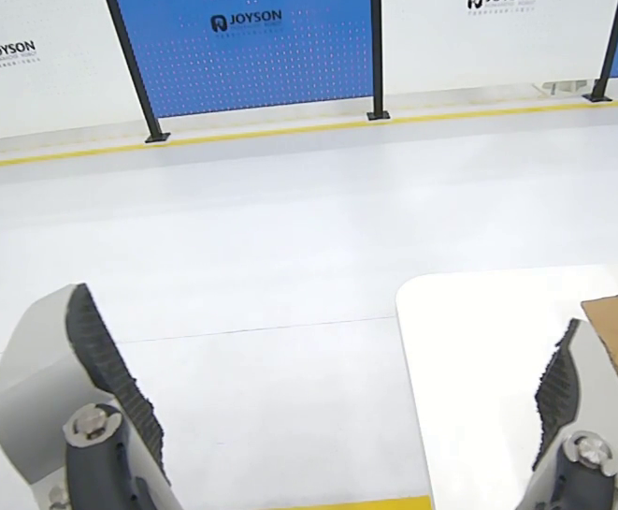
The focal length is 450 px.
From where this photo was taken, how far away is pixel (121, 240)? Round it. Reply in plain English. The camera is 1.9 m from pixel (121, 240).
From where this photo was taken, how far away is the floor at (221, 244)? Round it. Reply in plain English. The camera is 1.8 m from the floor at (221, 244).
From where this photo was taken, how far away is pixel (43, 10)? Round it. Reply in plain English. The camera is 2.4 m from pixel (43, 10).
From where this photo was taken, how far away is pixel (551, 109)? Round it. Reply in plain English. The camera is 2.6 m from pixel (551, 109).
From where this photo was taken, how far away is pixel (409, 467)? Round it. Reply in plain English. The camera is 1.0 m from pixel (409, 467).
